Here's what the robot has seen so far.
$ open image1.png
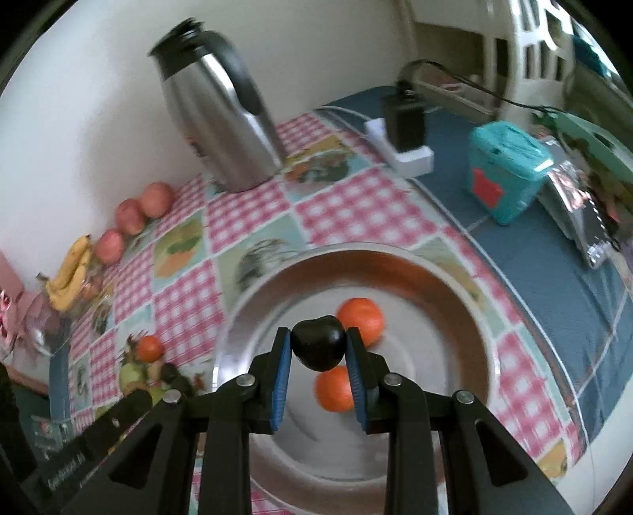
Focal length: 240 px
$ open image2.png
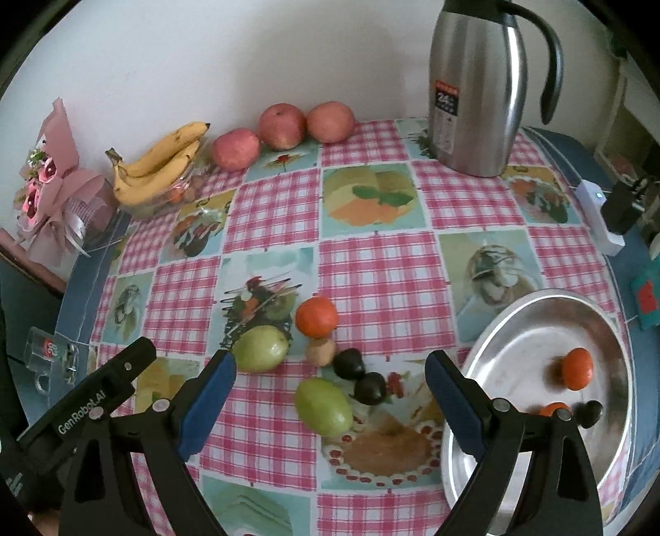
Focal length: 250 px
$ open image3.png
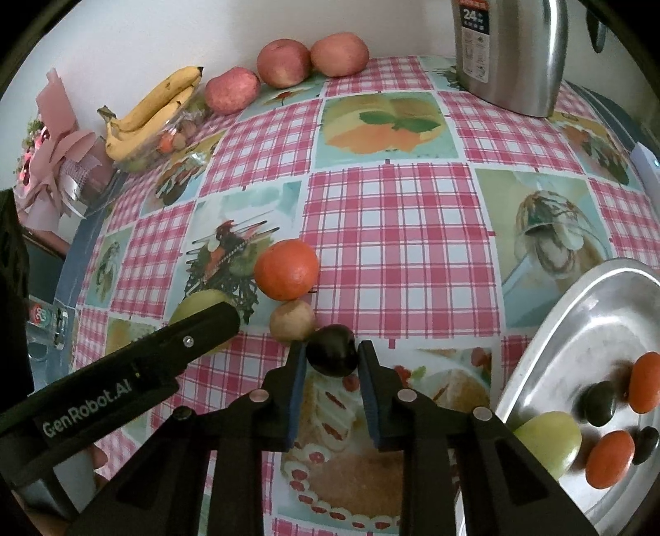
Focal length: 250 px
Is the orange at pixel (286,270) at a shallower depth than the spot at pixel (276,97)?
Yes
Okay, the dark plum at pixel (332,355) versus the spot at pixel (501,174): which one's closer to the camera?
The dark plum at pixel (332,355)
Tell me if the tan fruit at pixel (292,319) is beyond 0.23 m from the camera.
No
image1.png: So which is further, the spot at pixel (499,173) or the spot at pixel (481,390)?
The spot at pixel (499,173)
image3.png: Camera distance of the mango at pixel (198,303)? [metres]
0.13 m
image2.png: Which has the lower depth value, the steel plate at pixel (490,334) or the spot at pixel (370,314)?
The steel plate at pixel (490,334)
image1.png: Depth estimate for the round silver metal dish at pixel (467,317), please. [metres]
0.15 m
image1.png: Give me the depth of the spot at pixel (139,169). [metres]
0.36 m
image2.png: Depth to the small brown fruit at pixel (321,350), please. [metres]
0.20 m
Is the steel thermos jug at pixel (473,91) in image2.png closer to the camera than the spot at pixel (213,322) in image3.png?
No
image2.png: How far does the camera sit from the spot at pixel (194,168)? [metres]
0.33 m
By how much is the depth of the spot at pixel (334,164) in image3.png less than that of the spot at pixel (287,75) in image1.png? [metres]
0.17 m
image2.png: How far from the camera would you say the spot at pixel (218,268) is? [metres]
0.28 m
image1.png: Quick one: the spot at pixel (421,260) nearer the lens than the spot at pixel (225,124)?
Yes
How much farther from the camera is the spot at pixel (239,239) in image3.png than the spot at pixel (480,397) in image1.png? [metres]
0.06 m
